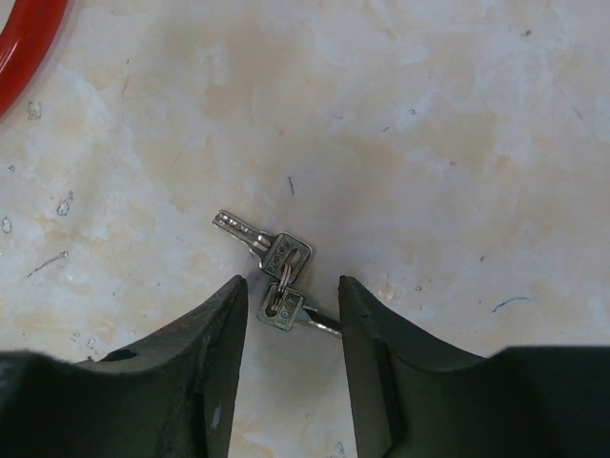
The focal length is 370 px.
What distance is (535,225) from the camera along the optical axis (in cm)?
15.3

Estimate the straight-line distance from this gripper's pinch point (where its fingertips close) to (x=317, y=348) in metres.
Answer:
0.031

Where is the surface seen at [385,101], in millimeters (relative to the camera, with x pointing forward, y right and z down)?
(148, 32, -52)

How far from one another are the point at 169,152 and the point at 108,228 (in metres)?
0.040

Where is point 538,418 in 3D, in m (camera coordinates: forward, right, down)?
(0.032, 0.020, 0.016)

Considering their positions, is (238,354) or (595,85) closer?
(238,354)

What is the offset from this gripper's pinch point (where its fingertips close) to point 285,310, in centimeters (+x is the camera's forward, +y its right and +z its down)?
(0.3, -0.4, 1.2)

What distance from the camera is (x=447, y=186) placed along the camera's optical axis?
0.151 metres

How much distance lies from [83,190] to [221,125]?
0.061m

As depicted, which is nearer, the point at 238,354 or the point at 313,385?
the point at 238,354

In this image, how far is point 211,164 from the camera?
14.8cm

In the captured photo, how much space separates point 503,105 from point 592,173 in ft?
0.154

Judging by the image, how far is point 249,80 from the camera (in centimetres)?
14.6

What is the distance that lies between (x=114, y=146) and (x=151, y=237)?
3.8 cm

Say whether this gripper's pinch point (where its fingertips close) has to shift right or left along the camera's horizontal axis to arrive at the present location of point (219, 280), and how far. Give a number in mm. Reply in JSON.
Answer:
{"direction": "left", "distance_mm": 31}

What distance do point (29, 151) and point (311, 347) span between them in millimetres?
138

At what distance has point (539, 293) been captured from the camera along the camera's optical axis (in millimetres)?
156

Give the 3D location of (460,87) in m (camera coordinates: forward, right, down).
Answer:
(0.148, 0.062, -0.058)

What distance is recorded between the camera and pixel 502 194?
0.498ft

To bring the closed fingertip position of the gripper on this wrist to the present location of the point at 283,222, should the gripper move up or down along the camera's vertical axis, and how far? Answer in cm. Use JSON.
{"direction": "up", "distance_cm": 2.4}

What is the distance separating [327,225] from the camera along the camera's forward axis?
151mm

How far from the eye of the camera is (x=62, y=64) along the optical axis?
5.66 inches

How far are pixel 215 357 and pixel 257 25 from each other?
124 millimetres

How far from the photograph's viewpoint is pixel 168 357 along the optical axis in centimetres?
7.2
